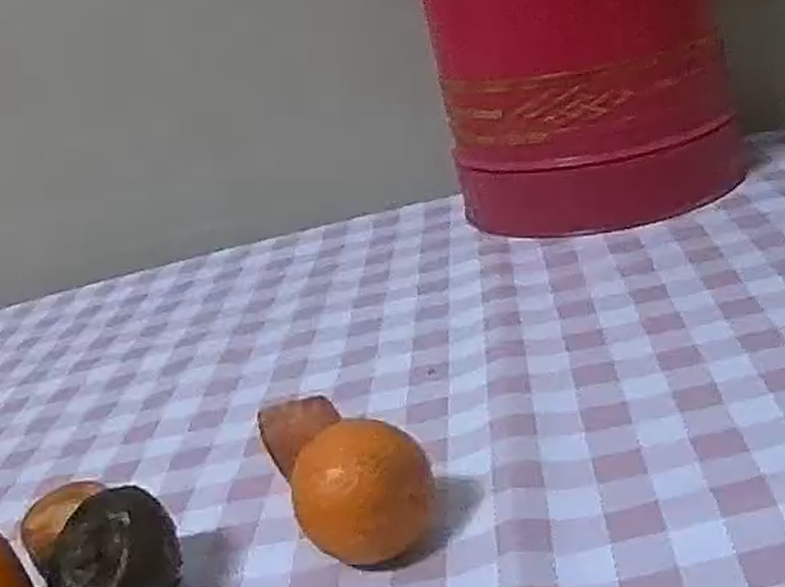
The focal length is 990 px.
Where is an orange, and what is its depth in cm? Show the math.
Location: (364, 487)
Endpoints: (362, 419), (362, 565)
Size in the image = 565 - 419 = 146 px
Actual size ≈ 3.7 cm
Distance = focal length × actual size / size in the image = 990 × 3.7 / 146 = 25.1 cm
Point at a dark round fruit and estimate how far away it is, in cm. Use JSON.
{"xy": [114, 546], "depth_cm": 24.4}
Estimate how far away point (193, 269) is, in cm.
54.3
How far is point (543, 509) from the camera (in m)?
0.260
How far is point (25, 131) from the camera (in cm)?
56.6
